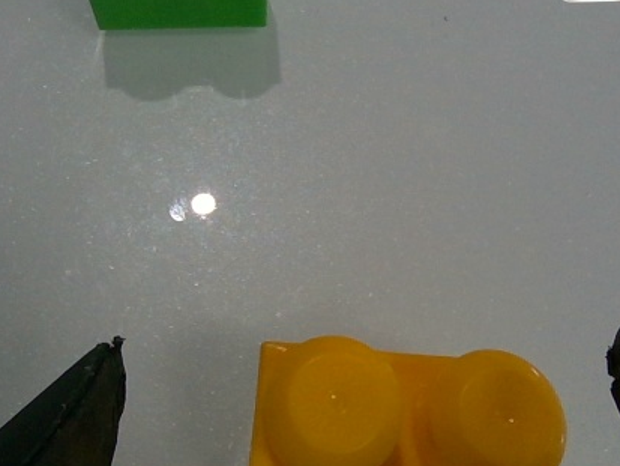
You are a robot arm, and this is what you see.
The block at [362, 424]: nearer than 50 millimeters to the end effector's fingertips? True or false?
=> True
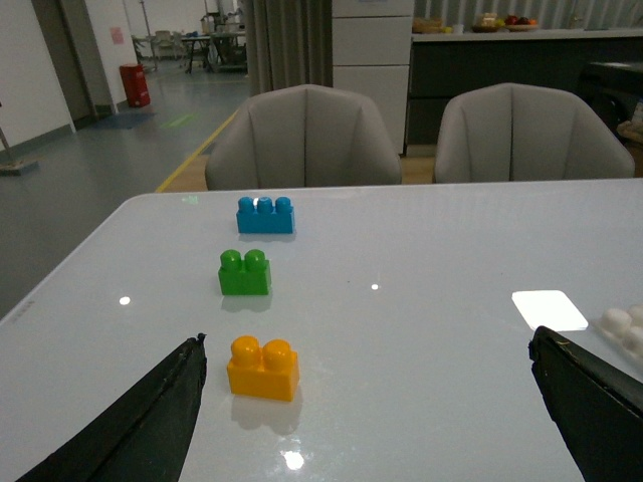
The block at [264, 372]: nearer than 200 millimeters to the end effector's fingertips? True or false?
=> False
